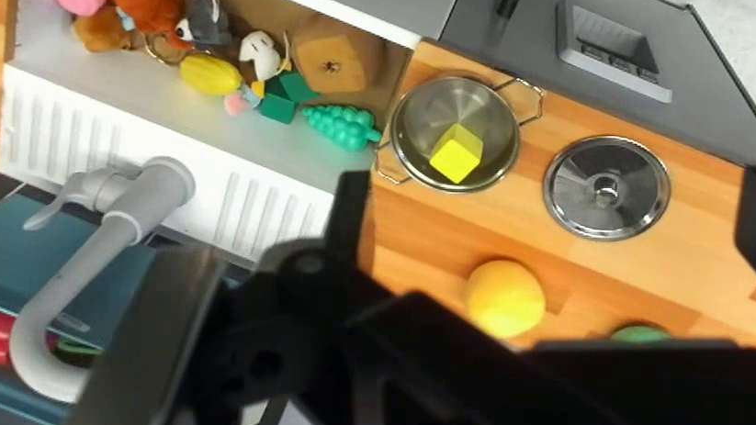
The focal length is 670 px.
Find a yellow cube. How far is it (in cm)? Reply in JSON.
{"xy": [456, 153], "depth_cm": 51.8}
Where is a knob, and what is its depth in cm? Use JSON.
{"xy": [607, 188], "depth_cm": 54.3}
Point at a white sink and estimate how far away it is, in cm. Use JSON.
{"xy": [211, 159], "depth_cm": 58.5}
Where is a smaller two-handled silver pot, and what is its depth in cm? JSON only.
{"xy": [447, 102], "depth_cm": 52.3}
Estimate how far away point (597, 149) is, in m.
0.53
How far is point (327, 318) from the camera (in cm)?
9.6
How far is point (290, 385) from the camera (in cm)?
9.9
